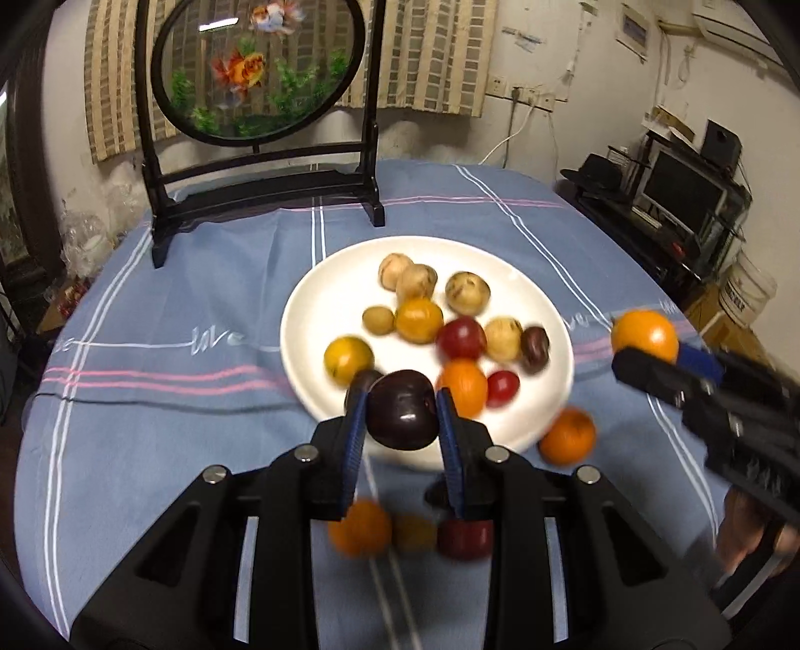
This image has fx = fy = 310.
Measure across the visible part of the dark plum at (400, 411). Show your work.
Real span ≈ 3.1 cm
Edges: (395, 371), (405, 451)
Span in pixels = √((405 − 395)² + (451 − 371)²) = 81 px
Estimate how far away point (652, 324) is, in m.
0.108
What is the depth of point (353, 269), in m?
0.316
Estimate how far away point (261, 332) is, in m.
0.270
